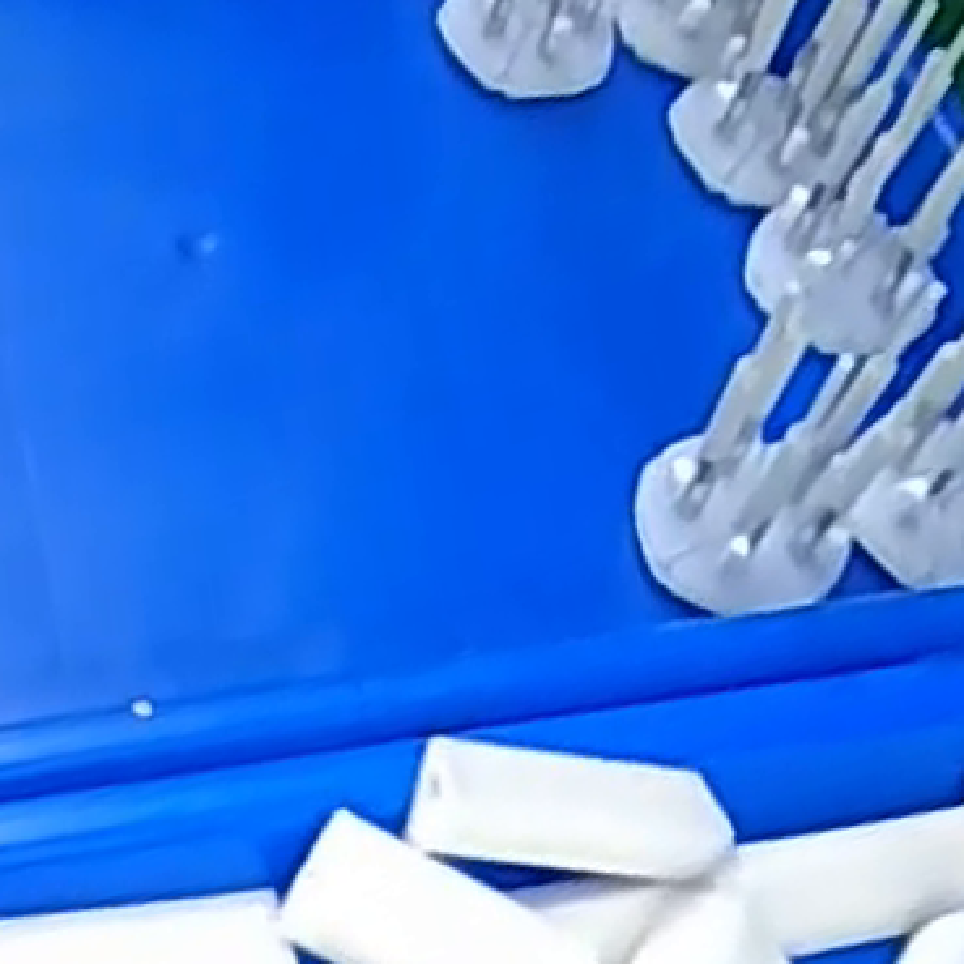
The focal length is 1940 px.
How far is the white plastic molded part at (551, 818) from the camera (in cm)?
29.2
